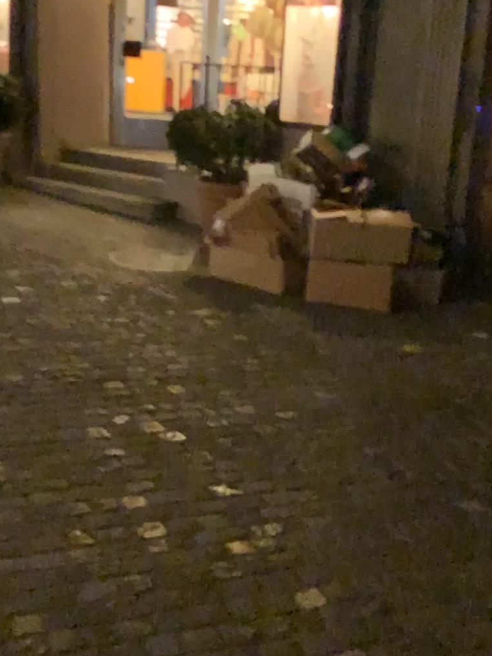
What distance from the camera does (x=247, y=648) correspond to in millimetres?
2498

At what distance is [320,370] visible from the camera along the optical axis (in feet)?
16.0

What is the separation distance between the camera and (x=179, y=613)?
263 cm

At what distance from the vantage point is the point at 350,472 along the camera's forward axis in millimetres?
3707

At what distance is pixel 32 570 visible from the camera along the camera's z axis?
2.77 meters

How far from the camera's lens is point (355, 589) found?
9.33 feet

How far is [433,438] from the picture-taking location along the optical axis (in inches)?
164

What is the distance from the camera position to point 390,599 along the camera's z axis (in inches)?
110

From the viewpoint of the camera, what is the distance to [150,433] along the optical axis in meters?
3.85
